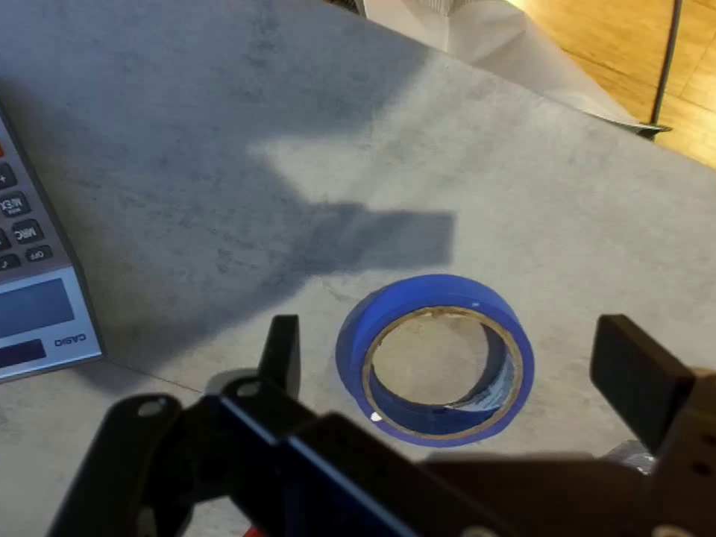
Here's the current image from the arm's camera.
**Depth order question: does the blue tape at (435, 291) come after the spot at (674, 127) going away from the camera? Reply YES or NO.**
NO

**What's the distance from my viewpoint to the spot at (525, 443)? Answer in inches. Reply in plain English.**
Measured from the camera, the spot at (525, 443) is 12.7 inches away.

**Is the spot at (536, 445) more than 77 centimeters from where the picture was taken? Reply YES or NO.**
NO

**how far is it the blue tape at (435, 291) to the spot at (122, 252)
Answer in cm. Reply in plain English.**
Measured point to point, the blue tape at (435, 291) and the spot at (122, 252) are 16.2 centimeters apart.

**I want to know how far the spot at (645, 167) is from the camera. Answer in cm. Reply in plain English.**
Along the camera's viewing axis, the spot at (645, 167) is 25.6 centimeters out.

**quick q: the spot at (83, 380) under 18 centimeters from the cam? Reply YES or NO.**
NO

